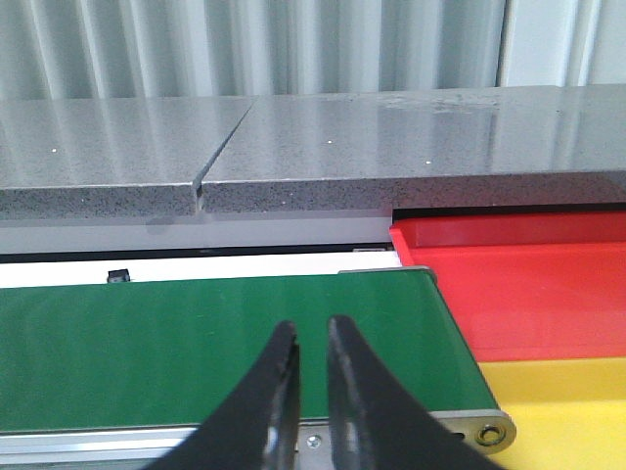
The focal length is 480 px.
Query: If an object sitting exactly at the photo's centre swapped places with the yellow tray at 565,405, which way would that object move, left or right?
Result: right
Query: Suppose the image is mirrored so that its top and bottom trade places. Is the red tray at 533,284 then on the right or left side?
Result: right
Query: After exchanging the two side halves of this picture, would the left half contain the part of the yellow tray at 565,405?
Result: yes
